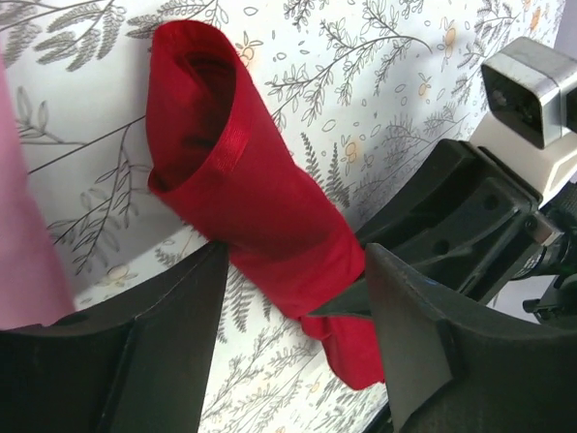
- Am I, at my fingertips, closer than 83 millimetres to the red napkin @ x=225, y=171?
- yes
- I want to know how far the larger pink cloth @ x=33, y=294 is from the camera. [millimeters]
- approx. 121 millimetres
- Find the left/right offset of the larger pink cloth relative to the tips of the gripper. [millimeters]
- left by 84 millimetres
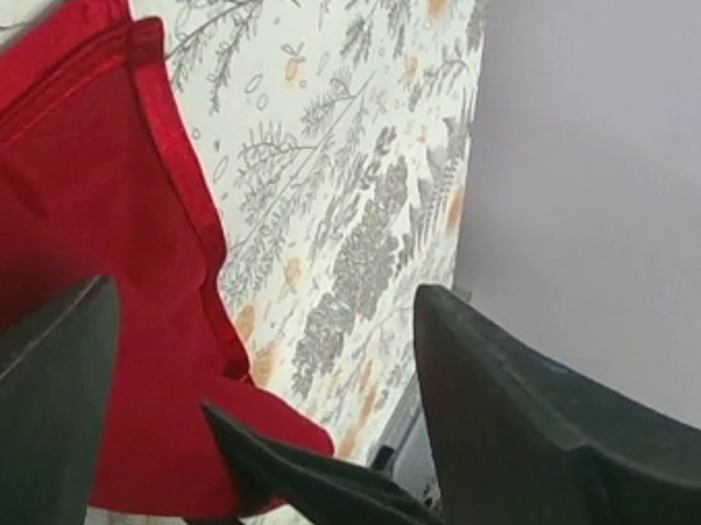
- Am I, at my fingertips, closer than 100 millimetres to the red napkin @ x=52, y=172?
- yes
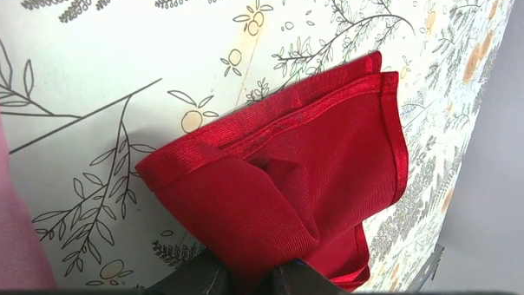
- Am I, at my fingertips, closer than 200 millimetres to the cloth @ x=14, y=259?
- yes
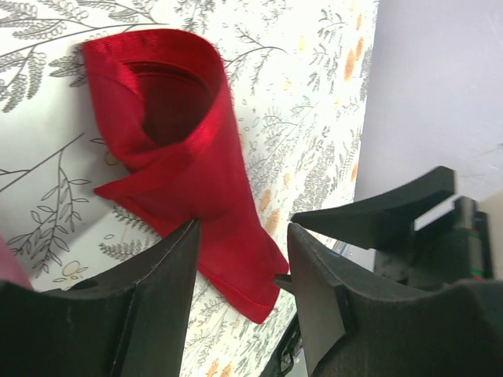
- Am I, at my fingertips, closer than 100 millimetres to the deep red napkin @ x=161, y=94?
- yes
